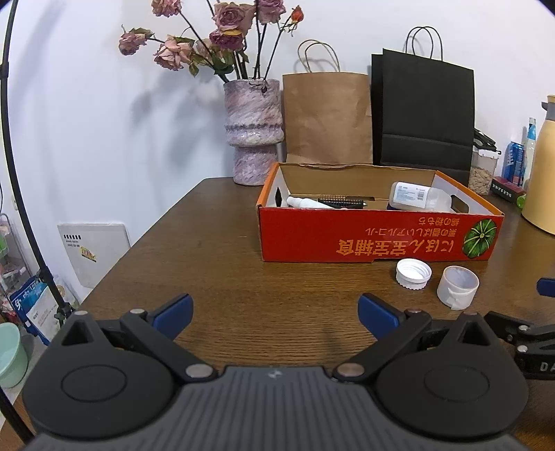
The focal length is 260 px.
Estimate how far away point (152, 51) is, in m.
0.533
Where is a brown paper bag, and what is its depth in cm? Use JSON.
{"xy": [326, 107], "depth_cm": 53.0}
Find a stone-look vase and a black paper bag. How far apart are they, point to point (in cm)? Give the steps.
Stone-look vase: pixel (253, 102), depth ≈ 48.2 cm
Black paper bag: pixel (423, 99), depth ≈ 45.0 cm
Difference in the image plane ≈ 37.2 cm
Depth difference = 48.2 - 45.0 = 3.2 cm
Distance = √(difference in the image plane² + depth difference²) = √(37.2² + 3.2²) = 37.3 cm
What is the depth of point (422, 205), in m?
0.315
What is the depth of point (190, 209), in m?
0.465
